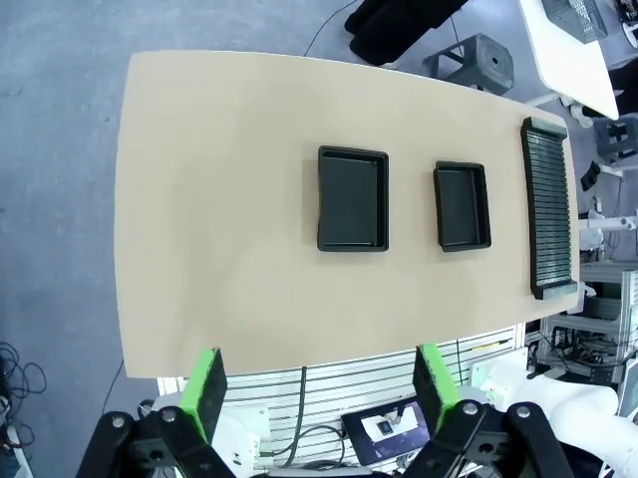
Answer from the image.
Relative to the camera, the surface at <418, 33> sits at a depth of 1337 millimeters.
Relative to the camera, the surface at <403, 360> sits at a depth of 864 millimeters.
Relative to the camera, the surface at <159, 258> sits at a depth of 569 millimeters.
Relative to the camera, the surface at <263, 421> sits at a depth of 745 millimeters.
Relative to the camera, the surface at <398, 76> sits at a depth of 711 millimeters.
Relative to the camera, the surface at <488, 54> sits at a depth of 1401 millimeters.
